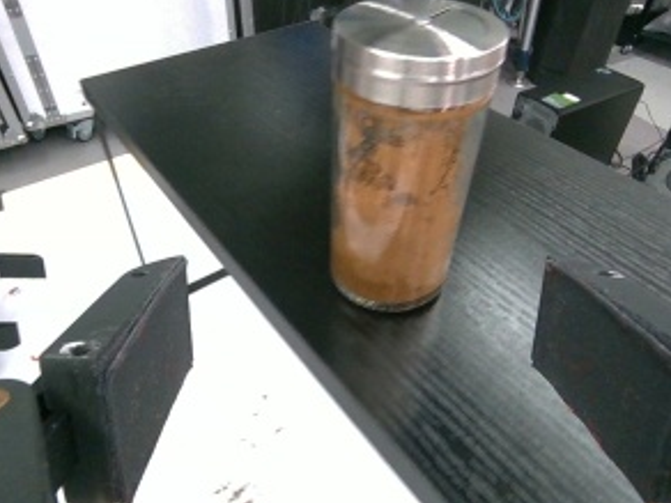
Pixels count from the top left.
i need the depth for the jar at pixel (414, 150)
In cm, please. Digits only.
14.4
distance camera the spot at (111, 497)
In cm, please. Digits only.
6.8
How far is the jar at pixel (414, 150) located from the spot at (263, 368) (cm)? Digits only.
32.0
